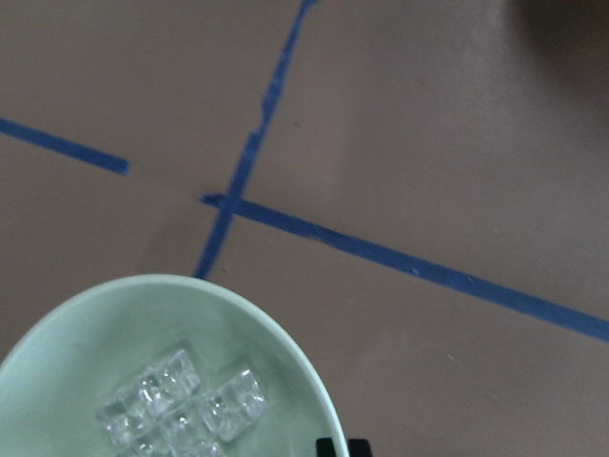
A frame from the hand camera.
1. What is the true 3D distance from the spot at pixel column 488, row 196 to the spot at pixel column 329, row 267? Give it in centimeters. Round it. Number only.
9
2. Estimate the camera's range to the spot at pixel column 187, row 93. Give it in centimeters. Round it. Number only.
28
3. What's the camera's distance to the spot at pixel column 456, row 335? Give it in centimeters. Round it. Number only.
23
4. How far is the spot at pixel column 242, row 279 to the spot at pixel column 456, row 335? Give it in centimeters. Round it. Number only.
12
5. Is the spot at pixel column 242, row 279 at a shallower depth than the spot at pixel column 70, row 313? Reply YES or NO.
NO
